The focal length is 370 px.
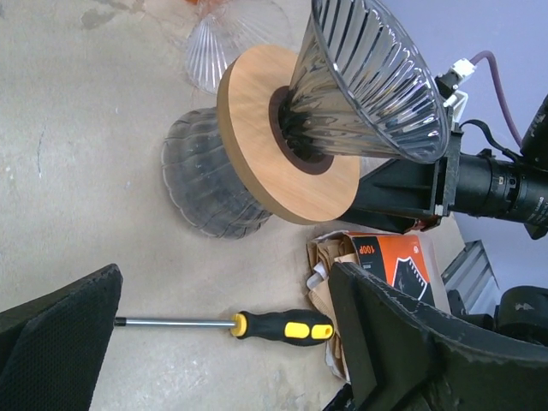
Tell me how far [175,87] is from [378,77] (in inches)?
6.65

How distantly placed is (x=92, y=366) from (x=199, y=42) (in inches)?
12.23

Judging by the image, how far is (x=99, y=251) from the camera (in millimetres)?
231

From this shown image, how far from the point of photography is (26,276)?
0.651ft

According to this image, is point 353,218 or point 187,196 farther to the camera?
point 353,218

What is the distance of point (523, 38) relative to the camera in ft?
2.023

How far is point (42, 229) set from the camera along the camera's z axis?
0.691 ft

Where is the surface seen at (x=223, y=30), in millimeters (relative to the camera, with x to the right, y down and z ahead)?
(-52, -180, 376)

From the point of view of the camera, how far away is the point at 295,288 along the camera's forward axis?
1.156ft

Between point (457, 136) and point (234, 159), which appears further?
point (457, 136)

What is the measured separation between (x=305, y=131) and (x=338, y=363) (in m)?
0.245

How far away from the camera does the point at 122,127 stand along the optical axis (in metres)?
0.266

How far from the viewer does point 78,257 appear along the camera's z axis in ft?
0.726

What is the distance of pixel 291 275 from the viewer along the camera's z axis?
1.158 feet

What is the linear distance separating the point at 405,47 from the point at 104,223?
223mm

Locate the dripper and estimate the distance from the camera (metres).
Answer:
(371, 77), 0.238 metres

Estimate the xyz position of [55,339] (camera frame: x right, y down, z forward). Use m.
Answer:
(-0.056, 0.034, 0.089)

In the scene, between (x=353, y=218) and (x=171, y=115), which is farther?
(x=353, y=218)
